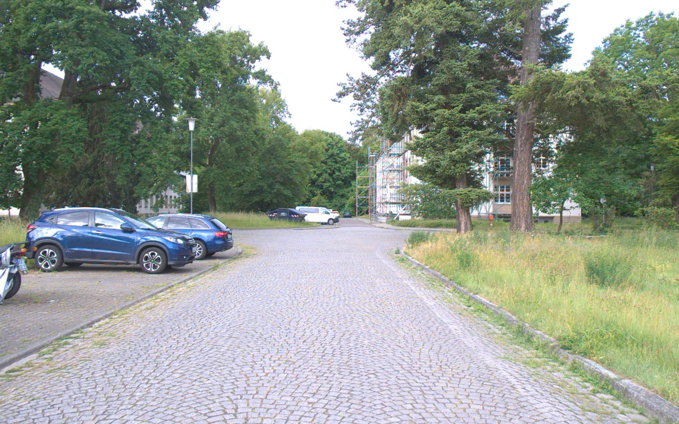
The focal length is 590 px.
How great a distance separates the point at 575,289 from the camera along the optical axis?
10.1 m

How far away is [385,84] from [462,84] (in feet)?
11.6

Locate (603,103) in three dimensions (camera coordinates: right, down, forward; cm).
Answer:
(1002, -392, 2236)

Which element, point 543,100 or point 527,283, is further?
point 543,100

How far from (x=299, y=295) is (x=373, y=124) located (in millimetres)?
20491

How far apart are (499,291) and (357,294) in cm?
260

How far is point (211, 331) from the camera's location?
7.58 m

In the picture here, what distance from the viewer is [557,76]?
2091 centimetres

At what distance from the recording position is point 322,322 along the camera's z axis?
26.8ft

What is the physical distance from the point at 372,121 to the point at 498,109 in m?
7.20

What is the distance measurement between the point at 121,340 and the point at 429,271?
10239mm

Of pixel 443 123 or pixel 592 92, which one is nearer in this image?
pixel 592 92

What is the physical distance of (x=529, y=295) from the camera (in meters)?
9.51

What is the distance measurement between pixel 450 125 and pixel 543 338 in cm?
1958

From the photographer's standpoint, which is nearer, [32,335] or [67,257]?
[32,335]

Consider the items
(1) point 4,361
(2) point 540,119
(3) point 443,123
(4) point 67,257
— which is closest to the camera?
(1) point 4,361

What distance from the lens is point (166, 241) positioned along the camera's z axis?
1504 cm

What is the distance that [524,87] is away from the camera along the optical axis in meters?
23.7

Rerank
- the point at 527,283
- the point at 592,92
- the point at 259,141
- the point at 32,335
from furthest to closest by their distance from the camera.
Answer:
the point at 259,141 → the point at 592,92 → the point at 527,283 → the point at 32,335

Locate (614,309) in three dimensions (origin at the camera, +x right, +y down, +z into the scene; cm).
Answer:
(348, 118, 746)

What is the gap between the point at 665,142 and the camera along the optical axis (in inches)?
1269

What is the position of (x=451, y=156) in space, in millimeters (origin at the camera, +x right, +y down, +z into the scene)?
(4909, -2301, 25791)

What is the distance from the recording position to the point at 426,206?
55.7 m
